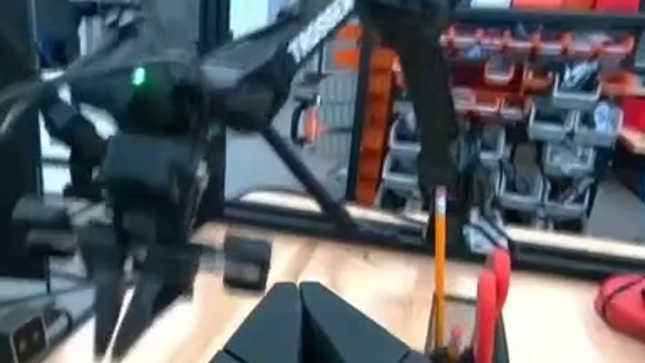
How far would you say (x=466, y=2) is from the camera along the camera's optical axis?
2137 millimetres

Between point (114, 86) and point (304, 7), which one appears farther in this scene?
point (304, 7)

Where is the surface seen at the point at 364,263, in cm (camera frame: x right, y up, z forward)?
(5.3, -11.2, 74.2)

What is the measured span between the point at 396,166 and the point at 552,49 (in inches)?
29.53

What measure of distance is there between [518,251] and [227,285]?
0.52m

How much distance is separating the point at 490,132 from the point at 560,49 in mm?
415

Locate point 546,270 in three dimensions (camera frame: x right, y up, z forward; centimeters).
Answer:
(29.5, -12.0, 76.4)

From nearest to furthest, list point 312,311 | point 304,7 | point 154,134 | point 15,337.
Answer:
point 312,311 → point 154,134 → point 15,337 → point 304,7

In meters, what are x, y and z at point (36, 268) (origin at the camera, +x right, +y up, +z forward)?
(-1.179, -0.357, 2.058)

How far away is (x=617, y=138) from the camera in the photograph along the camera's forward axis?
2.18 meters

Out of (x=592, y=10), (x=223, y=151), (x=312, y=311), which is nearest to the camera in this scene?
(x=312, y=311)

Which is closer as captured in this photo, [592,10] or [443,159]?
[443,159]

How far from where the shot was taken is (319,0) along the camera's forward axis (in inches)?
20.08

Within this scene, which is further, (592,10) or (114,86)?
(592,10)

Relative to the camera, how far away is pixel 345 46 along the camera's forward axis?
107.49 inches

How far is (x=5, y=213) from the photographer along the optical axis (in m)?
1.97

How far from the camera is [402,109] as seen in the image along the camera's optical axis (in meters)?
2.54

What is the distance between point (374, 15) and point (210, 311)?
37.1 cm

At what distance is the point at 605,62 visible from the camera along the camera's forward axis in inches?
82.51

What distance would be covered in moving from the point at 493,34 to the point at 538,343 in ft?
5.80

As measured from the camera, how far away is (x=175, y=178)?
34.5 cm

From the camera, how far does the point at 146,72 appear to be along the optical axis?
366mm

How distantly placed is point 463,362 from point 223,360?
0.33 meters
